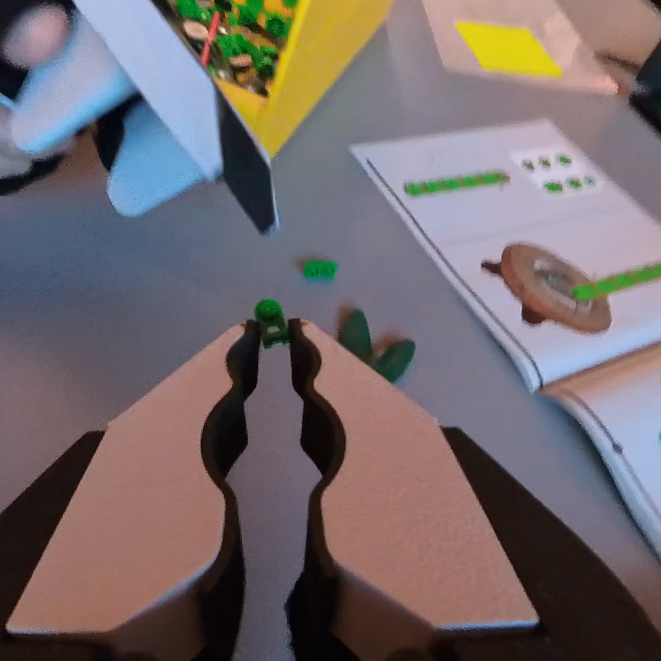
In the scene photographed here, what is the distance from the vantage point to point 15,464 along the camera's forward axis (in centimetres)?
18.3

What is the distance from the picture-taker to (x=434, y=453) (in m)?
0.090

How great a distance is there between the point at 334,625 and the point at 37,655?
3.8 cm

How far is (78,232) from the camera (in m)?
0.261

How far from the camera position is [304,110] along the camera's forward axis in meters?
0.358

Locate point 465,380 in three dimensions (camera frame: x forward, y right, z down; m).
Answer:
(0.261, 0.063, 0.026)

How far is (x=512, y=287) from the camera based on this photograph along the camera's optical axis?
0.307 meters

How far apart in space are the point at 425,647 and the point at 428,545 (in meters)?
0.014

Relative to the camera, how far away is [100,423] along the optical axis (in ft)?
0.661

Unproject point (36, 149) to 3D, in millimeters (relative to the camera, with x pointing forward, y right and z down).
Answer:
(160, -91, -54)

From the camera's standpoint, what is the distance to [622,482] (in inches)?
9.19

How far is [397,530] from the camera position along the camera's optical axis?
75 mm

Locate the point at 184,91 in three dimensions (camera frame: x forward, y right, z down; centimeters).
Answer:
(14.5, -4.0, -6.2)

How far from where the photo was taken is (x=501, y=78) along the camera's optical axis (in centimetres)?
46.9
